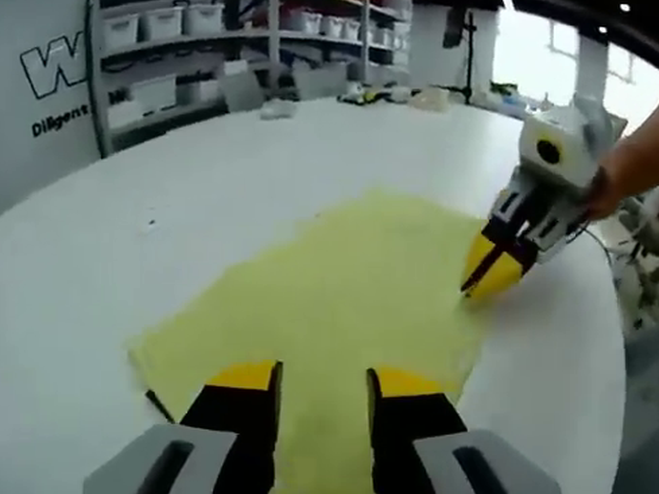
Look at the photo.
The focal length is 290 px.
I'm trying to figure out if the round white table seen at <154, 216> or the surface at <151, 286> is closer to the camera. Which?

the surface at <151, 286>

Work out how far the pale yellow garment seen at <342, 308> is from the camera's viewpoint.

approximately 232 mm

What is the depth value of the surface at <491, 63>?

approximately 3950 mm

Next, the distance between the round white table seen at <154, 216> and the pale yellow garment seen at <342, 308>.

approximately 307 mm

